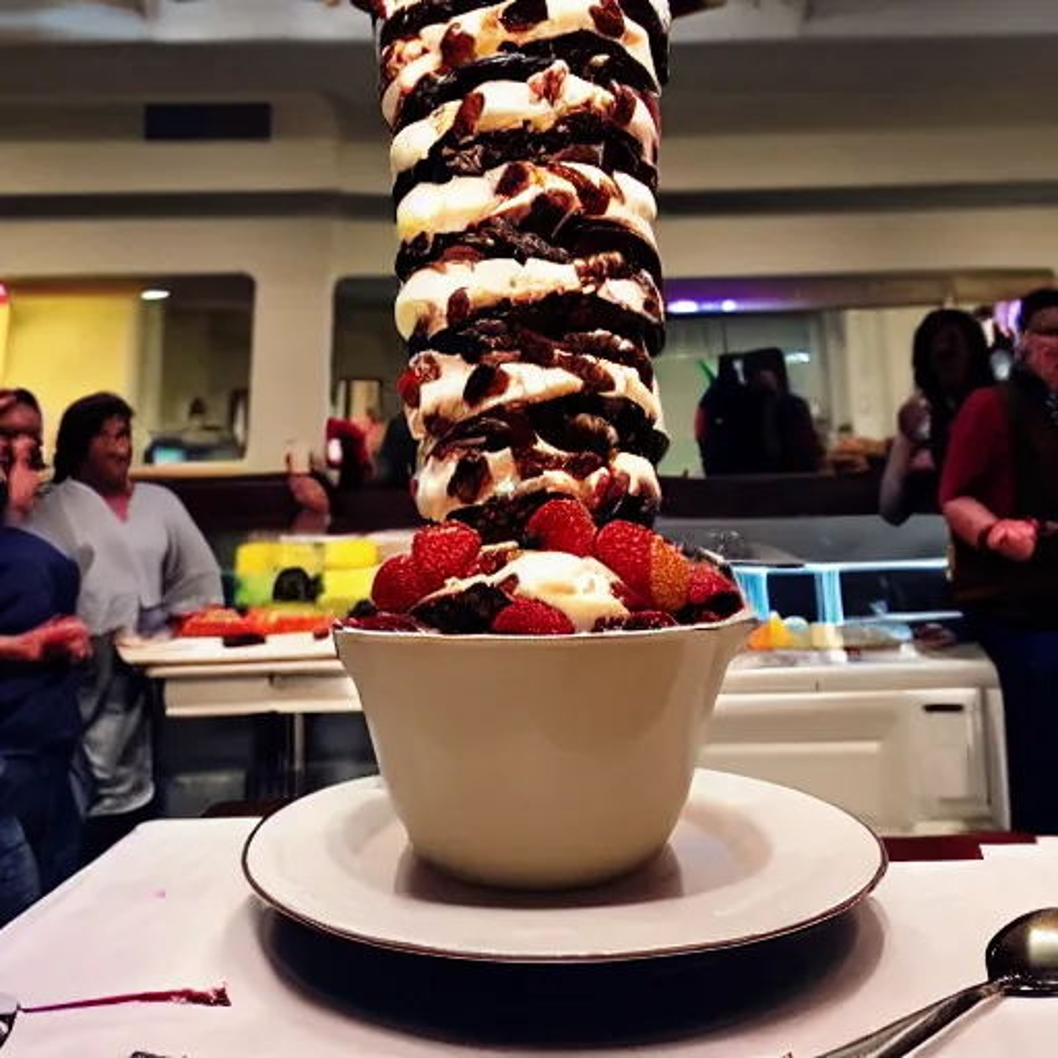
How far away from the viewer does point (151, 356) sit, in feet? A rough figure will do. Number only.
16
need distance the blurred background figure @ (120, 600) to the buffet counter @ (759, 722)
(in feet) A rough figure will do. Number only.
6
Give the depth of the blurred background figure @ (120, 600) relative to the camera. (in feet) A rough figure will do. Number only.
15
